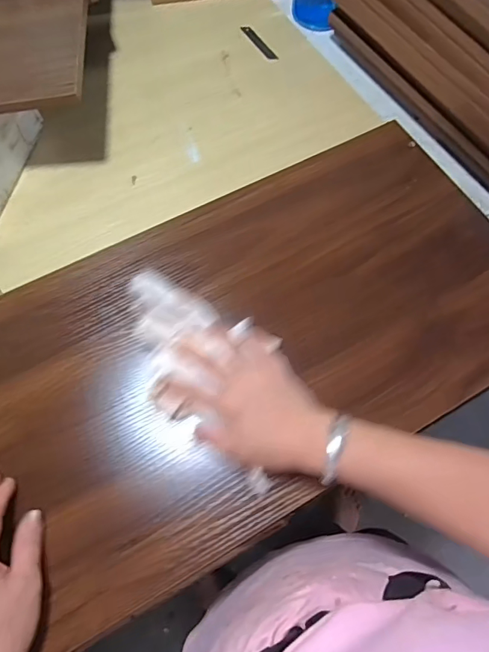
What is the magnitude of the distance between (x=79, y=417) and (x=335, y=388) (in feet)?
0.898

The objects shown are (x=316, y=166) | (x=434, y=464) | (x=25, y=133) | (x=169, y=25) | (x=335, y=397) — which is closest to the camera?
(x=434, y=464)

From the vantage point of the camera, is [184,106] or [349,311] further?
[184,106]

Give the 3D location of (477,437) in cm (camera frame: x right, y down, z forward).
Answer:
(80.5, 38.5, 146.3)

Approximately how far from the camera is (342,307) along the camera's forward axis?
494mm

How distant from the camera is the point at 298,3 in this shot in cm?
79.0

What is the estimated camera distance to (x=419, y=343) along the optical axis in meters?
0.472

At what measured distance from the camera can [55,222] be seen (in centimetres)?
60.7

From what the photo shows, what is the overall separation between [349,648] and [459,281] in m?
0.388

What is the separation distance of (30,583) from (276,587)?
0.213 m

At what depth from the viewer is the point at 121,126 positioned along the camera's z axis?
67.2 centimetres

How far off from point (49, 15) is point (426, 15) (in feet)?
1.899

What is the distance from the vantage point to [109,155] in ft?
2.143

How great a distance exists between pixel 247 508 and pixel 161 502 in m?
0.082

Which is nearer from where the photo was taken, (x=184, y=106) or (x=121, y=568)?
(x=121, y=568)

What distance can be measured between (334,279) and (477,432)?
4.161 feet

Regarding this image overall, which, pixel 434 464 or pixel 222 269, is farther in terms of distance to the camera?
pixel 222 269

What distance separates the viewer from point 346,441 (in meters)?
0.364

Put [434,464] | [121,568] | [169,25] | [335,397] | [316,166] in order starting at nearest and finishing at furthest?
[434,464]
[121,568]
[335,397]
[316,166]
[169,25]

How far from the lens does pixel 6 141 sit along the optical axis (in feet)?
1.928

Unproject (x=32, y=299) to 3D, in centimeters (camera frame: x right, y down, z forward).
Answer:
(-24.4, -3.0, 48.8)

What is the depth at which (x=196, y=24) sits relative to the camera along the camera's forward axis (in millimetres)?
771

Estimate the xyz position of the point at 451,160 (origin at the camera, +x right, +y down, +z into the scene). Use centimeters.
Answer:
(33.2, -26.4, 67.8)
